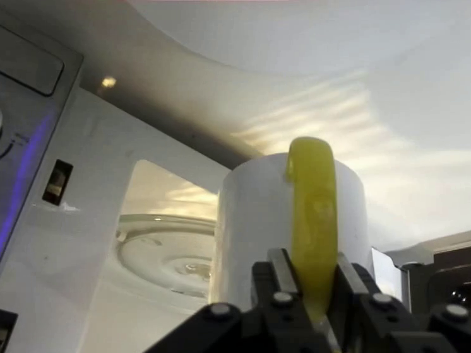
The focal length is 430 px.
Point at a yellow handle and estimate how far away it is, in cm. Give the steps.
Position in the image: (310, 159)
Edges: (309, 137), (317, 321)
Size in the image = √((317 - 309)² + (321 - 137)²) = 184 px
True size ≈ 7.3 cm
Distance = focal length × true size / size in the image = 430 × 7.3 / 184 = 17.1 cm
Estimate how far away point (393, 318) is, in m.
0.119
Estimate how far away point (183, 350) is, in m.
0.103
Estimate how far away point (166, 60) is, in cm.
26.3
